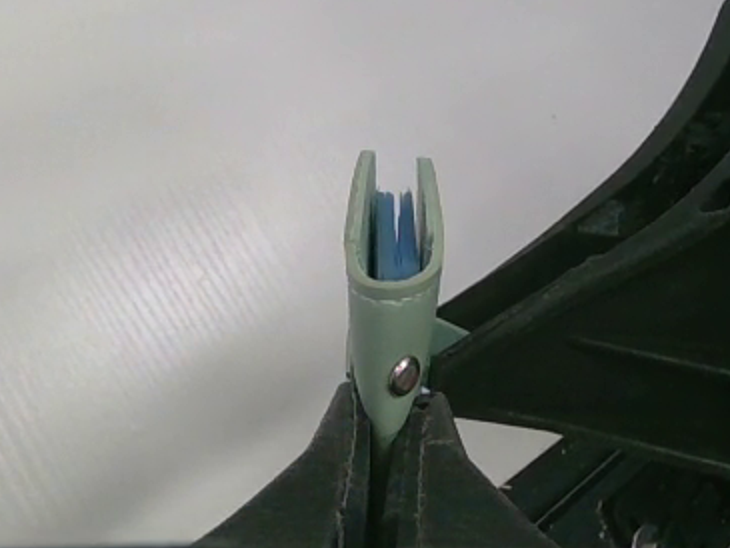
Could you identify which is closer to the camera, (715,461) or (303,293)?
(715,461)

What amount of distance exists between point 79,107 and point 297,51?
0.376 feet

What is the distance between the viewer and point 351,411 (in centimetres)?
12.6

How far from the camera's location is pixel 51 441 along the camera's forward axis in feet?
1.013

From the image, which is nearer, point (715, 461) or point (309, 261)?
point (715, 461)

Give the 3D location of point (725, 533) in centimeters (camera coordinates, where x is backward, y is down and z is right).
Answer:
(-43.6, 15.2, 21.2)

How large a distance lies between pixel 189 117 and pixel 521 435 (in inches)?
9.02

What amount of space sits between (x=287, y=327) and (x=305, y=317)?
10 mm

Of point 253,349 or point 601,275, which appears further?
point 253,349

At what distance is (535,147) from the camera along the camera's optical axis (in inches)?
18.49

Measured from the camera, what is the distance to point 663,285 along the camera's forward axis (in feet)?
0.545

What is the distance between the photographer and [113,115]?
0.359m

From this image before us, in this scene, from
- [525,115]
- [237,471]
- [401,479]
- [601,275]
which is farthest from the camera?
[525,115]

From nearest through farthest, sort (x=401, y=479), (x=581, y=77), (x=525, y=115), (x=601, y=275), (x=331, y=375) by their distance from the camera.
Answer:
(x=401, y=479)
(x=601, y=275)
(x=331, y=375)
(x=525, y=115)
(x=581, y=77)

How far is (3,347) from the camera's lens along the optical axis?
1.023ft

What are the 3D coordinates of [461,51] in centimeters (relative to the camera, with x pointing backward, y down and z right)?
(-46.5, -13.1, 5.7)

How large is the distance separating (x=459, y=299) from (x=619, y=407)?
1.95 inches

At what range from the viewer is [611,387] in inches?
6.96

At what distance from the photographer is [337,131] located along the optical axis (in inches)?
16.13

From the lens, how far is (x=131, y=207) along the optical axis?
1.150 ft

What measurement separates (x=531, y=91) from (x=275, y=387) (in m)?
0.252

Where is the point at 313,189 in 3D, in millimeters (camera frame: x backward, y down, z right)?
(-393, -42, -25)

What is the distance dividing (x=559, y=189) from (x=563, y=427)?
1.014 ft
